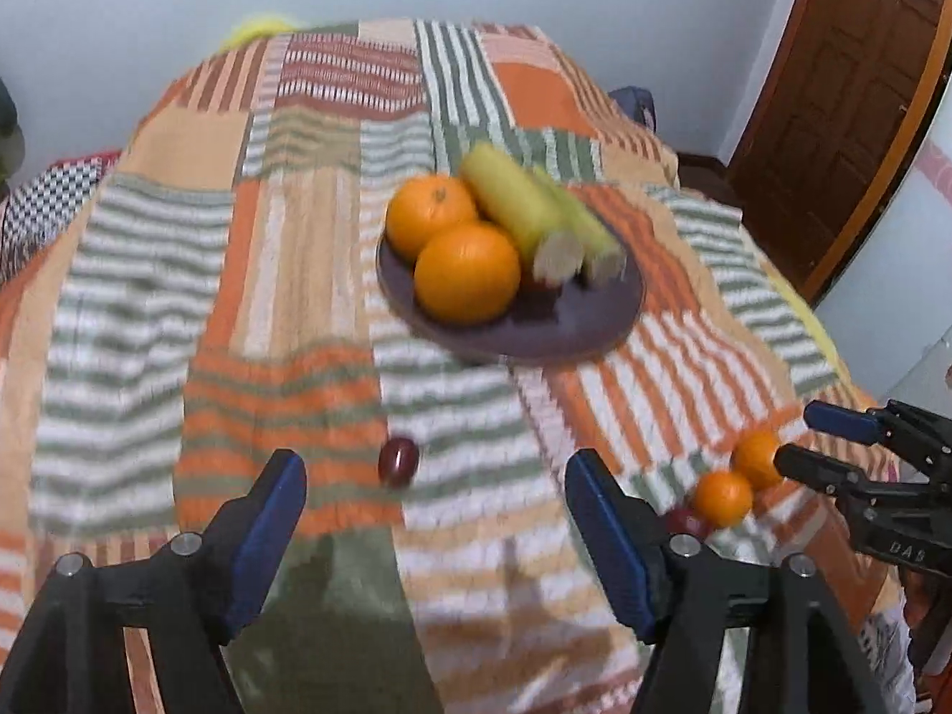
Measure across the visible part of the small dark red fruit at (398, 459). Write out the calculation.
Real size ≈ 2.6 cm
Edge pixels: (393, 488), (403, 435)
Apparent size = √((403 − 393)² + (488 − 435)²) = 54 px
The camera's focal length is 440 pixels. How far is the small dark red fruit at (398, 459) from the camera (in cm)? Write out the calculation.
Distance = focal length × real size ÷ apparent size = 440 × 2.6 ÷ 54 = 21.2 cm
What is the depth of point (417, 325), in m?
0.263
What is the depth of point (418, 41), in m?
0.522
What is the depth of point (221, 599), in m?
0.060
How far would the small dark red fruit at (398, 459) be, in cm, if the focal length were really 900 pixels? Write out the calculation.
Distance = focal length × real size ÷ apparent size = 900 × 2.6 ÷ 54 = 43.3 cm
